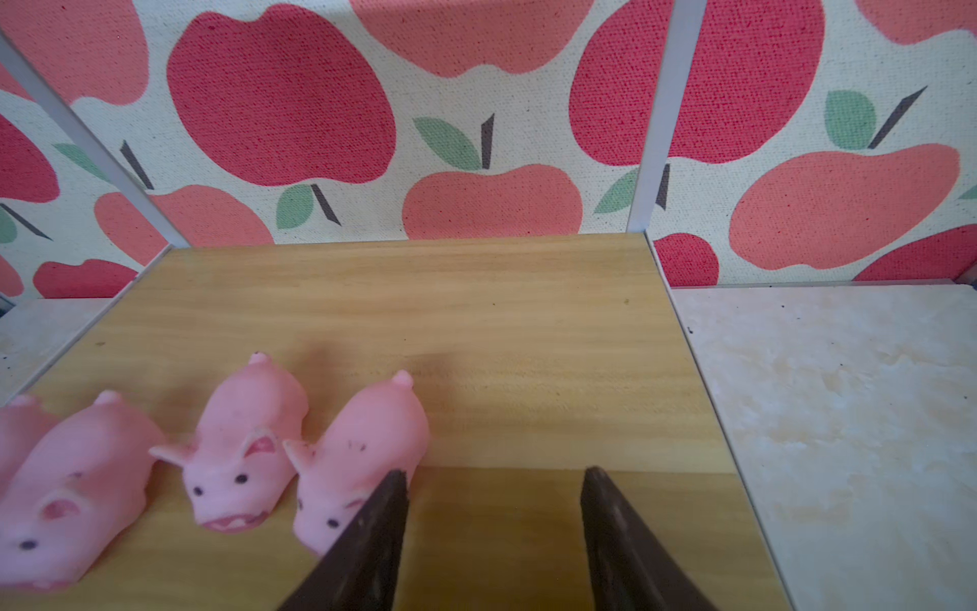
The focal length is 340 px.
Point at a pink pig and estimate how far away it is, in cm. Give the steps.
Pixel: (239, 472)
Edge pixels: (205, 407), (283, 490)
Size in the image = sqrt((283 - 205)**2 + (490 - 407)**2) = 114 px
Actual size ~ 3.5 cm
Distance = focal length * actual size / size in the image = 340 * 3.5 / 114 = 10.4 cm
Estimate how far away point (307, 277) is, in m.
0.186
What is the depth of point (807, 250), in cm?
37.1
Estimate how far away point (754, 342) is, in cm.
32.5
